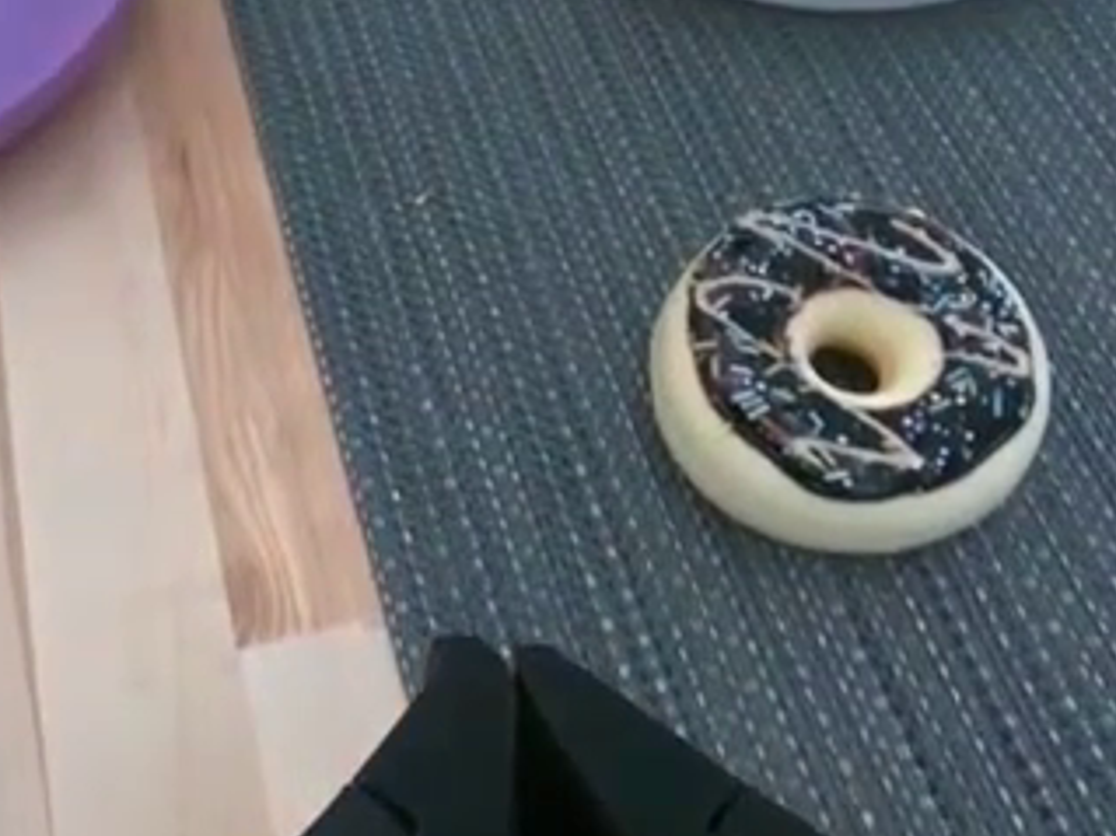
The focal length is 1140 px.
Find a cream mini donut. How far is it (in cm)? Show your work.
Position in the image: (851, 358)
Edge pixels: (652, 376), (1047, 376)
Apparent span = 1047 - 652 = 395 px
Actual span ~ 8.0 cm
Depth = focal length * actual span / apparent span = 1140 * 8.0 / 395 = 23.1 cm
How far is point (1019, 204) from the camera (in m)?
0.288
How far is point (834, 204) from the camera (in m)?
0.253
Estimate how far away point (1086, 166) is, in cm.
29.2
